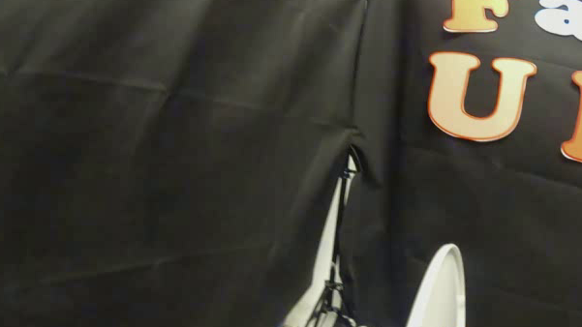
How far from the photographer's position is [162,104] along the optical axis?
0.657m

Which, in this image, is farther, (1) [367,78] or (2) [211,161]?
(1) [367,78]

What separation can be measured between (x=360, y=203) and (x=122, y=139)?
85.1 cm

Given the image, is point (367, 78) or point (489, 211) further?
point (367, 78)

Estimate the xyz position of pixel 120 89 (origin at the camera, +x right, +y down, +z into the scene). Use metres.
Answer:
(-0.359, -0.186, 0.572)

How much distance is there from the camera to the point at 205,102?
0.744 metres

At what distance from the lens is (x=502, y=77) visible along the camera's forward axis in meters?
0.797

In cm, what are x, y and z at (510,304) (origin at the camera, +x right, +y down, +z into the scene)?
(65.6, 48.2, 70.1)

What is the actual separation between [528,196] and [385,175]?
50.4cm

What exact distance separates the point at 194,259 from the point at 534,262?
3.168 feet

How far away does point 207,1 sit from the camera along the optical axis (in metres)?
0.668

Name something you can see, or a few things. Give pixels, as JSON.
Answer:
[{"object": "white toilet lid", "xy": [440, 299]}, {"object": "thin dark stand", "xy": [327, 309]}]

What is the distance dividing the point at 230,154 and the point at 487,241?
0.797 m

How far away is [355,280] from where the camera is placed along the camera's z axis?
3.799ft

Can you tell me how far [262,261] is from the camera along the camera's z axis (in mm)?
956

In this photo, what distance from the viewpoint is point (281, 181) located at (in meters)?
0.969

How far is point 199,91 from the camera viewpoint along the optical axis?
72.4cm
